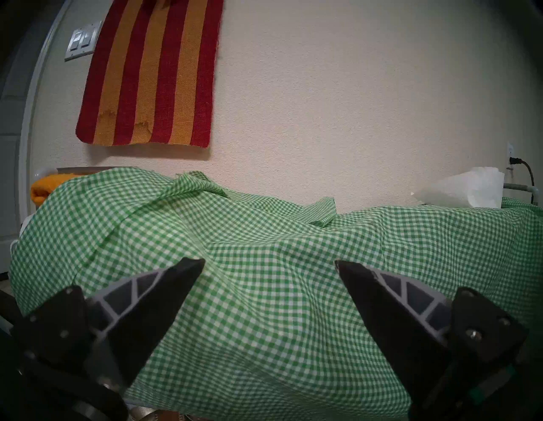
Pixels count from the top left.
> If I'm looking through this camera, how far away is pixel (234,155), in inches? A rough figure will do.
20
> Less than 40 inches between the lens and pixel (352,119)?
Yes
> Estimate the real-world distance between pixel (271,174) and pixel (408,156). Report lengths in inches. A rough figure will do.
16
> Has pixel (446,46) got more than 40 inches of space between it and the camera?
No
